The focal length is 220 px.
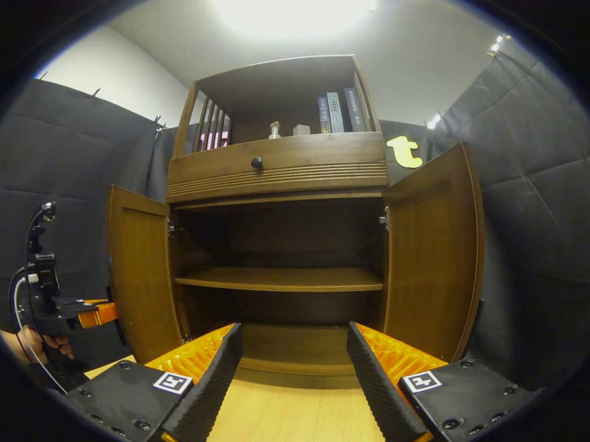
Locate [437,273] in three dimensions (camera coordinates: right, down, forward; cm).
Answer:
(17.5, 6.9, 21.8)

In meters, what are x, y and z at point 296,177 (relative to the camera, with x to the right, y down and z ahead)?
(0.003, -0.108, 0.466)

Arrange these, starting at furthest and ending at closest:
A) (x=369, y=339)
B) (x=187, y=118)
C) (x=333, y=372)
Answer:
(x=187, y=118) > (x=333, y=372) > (x=369, y=339)

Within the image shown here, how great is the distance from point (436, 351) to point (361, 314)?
26.02 inches

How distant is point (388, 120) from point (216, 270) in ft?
4.96

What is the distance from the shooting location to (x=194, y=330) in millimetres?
556

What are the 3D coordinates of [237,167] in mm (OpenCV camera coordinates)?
(-137, -146, 495)

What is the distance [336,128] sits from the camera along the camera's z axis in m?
0.61

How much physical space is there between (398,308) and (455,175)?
0.30m

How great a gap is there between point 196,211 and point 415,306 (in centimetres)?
63.8

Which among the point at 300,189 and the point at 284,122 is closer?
the point at 300,189

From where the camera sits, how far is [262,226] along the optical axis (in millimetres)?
879

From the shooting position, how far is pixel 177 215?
558mm

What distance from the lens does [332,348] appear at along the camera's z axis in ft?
1.89

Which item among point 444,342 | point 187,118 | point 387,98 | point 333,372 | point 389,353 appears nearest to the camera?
point 389,353

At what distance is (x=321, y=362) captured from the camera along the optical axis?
0.48 m

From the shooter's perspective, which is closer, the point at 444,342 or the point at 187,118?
the point at 444,342

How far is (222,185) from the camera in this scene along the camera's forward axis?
49.4 centimetres

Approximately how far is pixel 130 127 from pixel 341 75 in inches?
49.13

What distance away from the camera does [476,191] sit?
0.14 meters

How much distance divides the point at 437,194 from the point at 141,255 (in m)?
0.57

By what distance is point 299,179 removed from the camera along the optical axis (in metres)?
0.47

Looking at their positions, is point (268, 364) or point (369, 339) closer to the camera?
point (369, 339)
